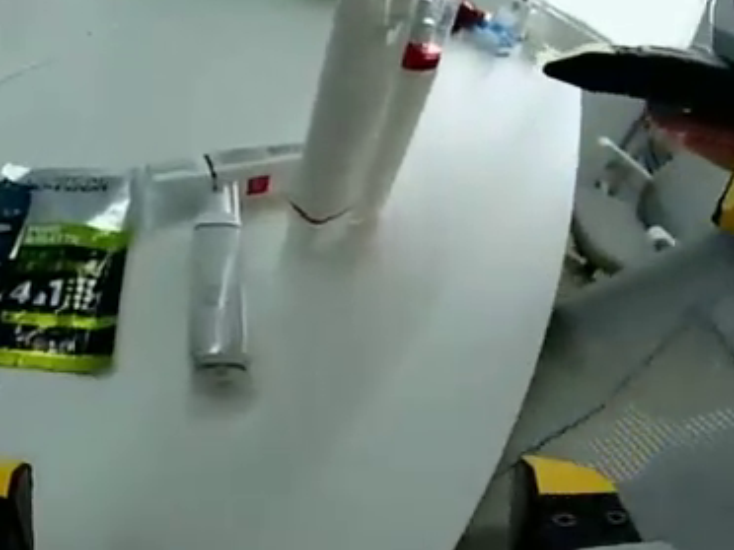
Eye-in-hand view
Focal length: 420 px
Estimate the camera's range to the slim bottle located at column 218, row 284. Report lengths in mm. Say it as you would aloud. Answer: one hundred eighty-nine millimetres
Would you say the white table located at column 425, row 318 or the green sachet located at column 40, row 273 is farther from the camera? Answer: the white table
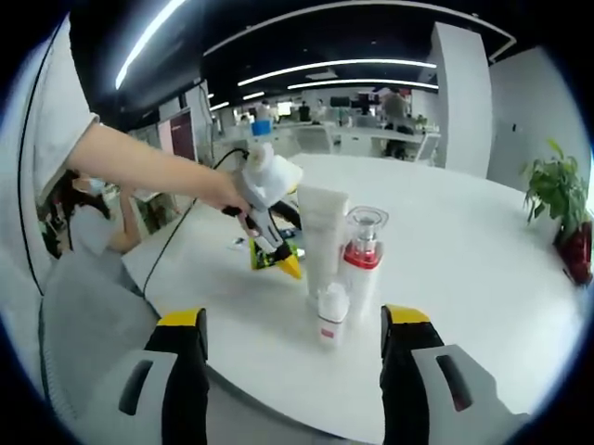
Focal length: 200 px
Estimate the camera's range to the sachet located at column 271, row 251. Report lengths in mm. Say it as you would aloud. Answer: two hundred ninety-five millimetres
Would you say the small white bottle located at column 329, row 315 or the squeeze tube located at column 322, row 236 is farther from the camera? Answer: the squeeze tube
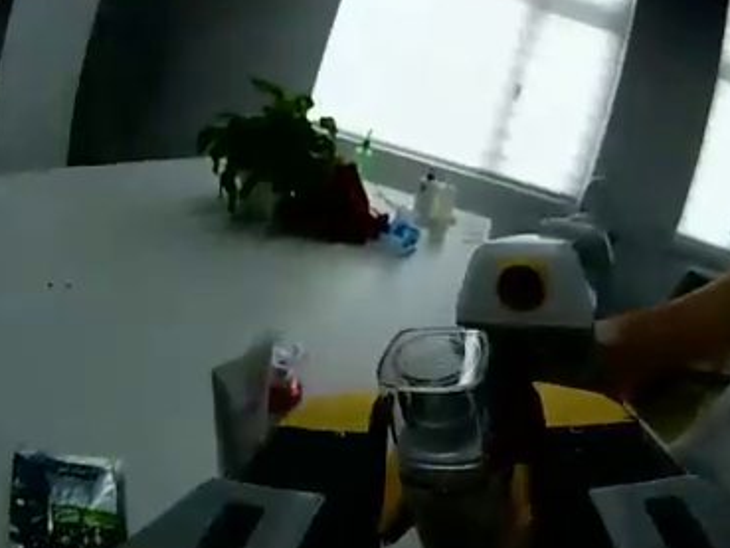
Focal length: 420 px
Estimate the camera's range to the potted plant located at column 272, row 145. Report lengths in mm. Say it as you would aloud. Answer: nine hundred seventy-four millimetres
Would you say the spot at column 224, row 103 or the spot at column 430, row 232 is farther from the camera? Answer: the spot at column 224, row 103
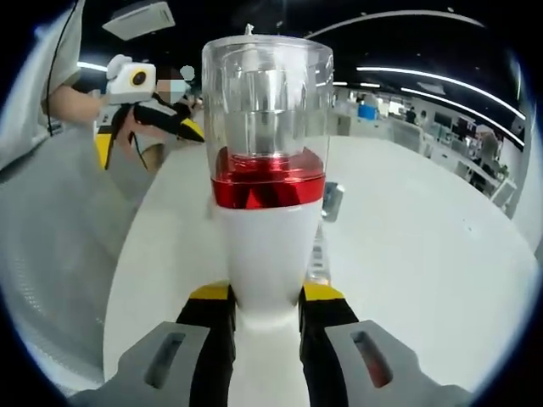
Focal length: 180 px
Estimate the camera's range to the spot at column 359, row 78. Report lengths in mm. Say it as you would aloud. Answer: three thousand six hundred forty-eight millimetres
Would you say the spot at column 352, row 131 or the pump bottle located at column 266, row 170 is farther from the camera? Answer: the spot at column 352, row 131
